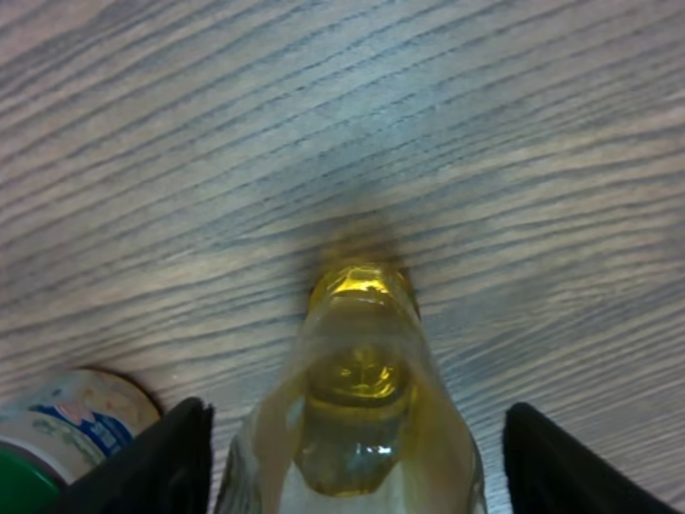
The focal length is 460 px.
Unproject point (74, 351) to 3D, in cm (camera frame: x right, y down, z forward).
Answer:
(-11.3, 4.0, 20.2)

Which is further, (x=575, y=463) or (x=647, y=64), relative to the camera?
(x=647, y=64)

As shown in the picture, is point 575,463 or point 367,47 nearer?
point 575,463

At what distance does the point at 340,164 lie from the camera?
18.6cm

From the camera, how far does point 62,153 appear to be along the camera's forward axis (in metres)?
0.191

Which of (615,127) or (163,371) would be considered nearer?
(615,127)

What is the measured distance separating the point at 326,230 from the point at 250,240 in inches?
1.23

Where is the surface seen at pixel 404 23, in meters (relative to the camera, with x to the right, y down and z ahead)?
(0.024, -0.091, 0.177)

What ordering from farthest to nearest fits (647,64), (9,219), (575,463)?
(9,219), (647,64), (575,463)

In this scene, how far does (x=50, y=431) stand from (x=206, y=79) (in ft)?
0.445

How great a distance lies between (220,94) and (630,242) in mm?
176

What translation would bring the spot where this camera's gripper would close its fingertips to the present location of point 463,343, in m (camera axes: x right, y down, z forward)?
(0.045, 0.002, 0.097)

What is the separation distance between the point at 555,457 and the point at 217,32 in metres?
0.183

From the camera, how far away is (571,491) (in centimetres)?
6.3

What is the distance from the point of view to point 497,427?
19.6 centimetres

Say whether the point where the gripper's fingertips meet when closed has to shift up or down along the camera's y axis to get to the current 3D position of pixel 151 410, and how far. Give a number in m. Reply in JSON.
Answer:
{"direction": "down", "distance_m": 0.029}

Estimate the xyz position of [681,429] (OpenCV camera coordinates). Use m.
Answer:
(0.147, 0.075, 0.191)

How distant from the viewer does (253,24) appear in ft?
0.594

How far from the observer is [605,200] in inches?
7.14

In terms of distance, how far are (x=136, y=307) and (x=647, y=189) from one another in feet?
0.708

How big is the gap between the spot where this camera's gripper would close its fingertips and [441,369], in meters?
0.106

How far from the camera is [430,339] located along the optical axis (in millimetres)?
192

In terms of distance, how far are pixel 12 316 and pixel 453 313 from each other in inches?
7.28

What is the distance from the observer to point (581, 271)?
185 mm

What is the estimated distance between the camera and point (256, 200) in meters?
0.190

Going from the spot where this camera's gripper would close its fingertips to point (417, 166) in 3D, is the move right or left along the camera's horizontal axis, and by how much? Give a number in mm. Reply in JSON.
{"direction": "right", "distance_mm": 25}

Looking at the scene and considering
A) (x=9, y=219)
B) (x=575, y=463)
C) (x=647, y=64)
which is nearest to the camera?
(x=575, y=463)
